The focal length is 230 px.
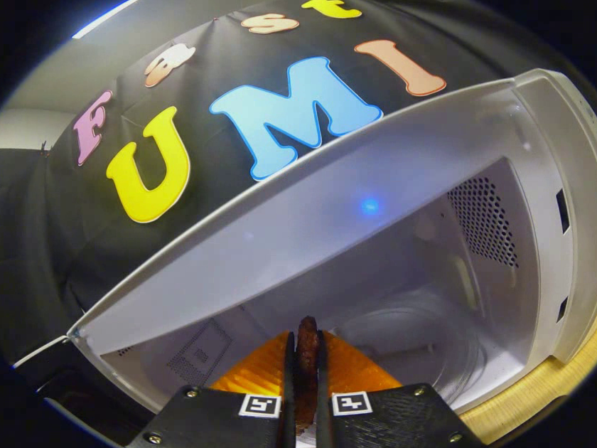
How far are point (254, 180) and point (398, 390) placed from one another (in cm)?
47.6

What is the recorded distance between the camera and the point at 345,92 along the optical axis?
18.28 inches

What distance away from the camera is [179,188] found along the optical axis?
50.5cm

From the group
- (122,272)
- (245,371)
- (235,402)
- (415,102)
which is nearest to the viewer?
(235,402)

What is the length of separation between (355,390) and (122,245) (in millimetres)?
688

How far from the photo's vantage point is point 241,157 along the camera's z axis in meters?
0.49

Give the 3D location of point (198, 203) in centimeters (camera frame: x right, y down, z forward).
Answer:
(-22.8, -5.6, 49.8)

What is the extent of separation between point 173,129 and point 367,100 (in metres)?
0.50

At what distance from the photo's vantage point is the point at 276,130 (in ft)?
1.57

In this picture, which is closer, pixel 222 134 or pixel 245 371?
pixel 245 371

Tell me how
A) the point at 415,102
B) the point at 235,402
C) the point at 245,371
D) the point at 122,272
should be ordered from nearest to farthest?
the point at 235,402 → the point at 245,371 → the point at 415,102 → the point at 122,272

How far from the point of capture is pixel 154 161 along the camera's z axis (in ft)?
1.70

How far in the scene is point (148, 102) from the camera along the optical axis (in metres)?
0.54

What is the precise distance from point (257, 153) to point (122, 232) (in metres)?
0.45

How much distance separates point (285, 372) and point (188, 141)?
58.9 centimetres

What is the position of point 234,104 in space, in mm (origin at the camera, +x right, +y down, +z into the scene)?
(-160, -340, 492)

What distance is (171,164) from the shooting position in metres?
0.51

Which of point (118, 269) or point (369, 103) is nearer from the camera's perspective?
point (369, 103)

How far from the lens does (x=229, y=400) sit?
0.182 ft

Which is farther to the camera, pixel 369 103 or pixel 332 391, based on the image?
pixel 369 103

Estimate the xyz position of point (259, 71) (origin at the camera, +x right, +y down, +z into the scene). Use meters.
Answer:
(-0.109, -0.474, 0.492)

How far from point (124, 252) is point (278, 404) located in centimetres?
66.6

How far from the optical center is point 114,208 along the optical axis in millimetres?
527
